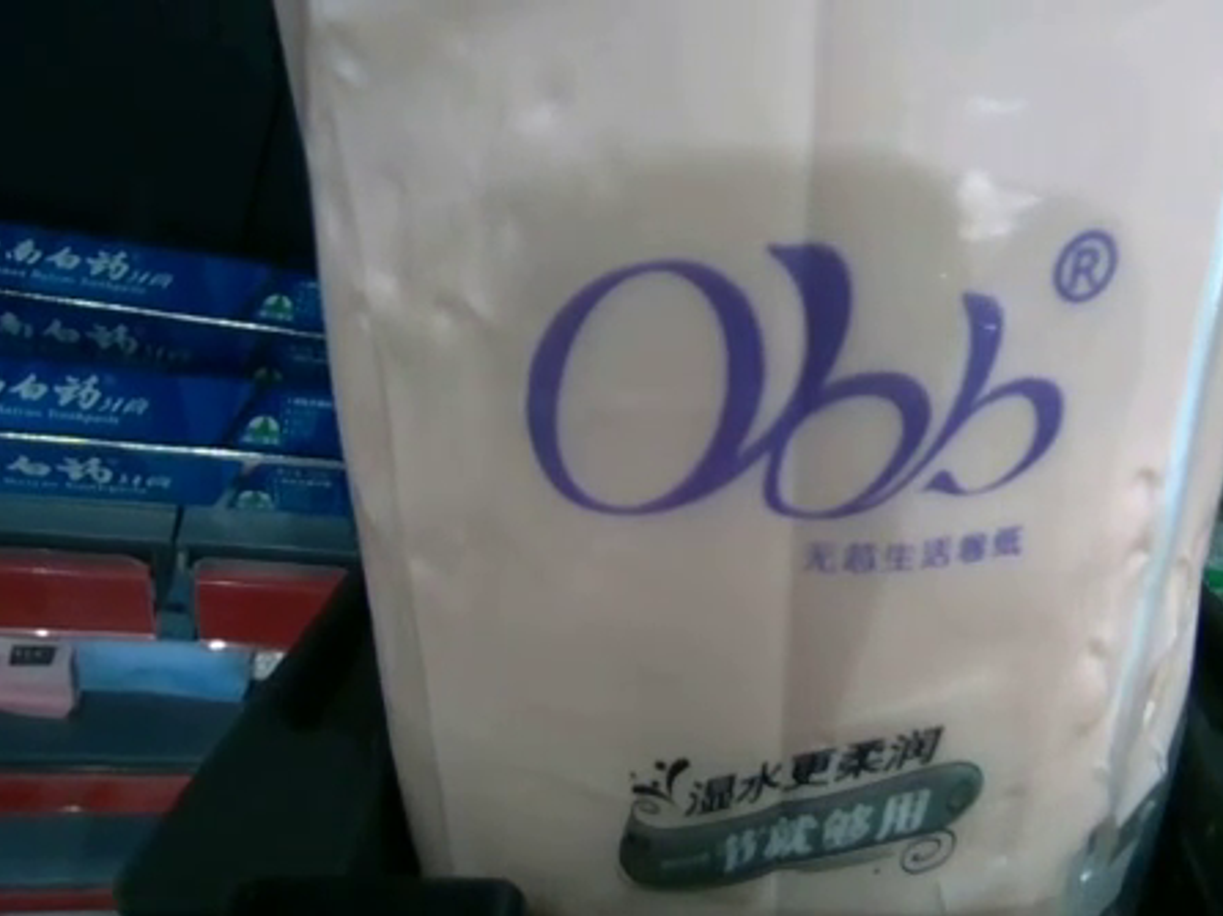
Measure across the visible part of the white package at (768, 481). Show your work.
Real size ≈ 6.7 cm
Edges: (355, 481), (1221, 481)
Apparent size = 1221 - 355 = 866 px
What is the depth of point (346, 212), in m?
0.06
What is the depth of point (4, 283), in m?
0.33
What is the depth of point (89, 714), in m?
0.68
